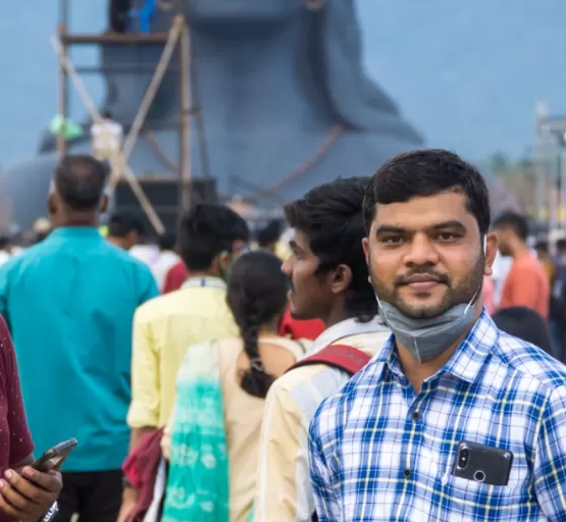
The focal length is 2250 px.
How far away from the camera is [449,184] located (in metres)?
3.20

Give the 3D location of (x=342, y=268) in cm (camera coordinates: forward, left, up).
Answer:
(417, -11, -1)

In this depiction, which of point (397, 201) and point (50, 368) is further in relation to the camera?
point (50, 368)

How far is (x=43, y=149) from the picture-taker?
4967 cm

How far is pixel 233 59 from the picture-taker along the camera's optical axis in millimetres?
47717

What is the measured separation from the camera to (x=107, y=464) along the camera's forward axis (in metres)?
7.50

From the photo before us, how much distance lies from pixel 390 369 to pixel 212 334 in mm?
4080

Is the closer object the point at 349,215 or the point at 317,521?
the point at 317,521

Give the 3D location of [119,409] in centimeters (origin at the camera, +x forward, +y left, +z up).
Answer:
(760, 55, -50)

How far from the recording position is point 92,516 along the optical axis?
7.58 meters

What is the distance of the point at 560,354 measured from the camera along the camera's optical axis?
70.5ft

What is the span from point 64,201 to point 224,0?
38190 millimetres

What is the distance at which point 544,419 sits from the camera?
10.0ft

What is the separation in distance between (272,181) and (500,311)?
3982 cm

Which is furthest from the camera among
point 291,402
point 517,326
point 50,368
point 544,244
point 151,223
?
point 544,244

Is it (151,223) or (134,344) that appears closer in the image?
(134,344)

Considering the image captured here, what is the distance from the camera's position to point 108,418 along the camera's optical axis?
24.7ft

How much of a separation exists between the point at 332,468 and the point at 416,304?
30 cm

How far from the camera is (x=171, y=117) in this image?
45.2m

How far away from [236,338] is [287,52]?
41718 millimetres

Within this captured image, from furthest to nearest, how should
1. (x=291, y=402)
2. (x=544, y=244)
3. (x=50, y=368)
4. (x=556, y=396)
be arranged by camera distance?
(x=544, y=244) → (x=50, y=368) → (x=291, y=402) → (x=556, y=396)

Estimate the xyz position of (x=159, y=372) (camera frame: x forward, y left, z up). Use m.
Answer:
(7.24, 0.40, -0.36)

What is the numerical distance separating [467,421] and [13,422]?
79 cm
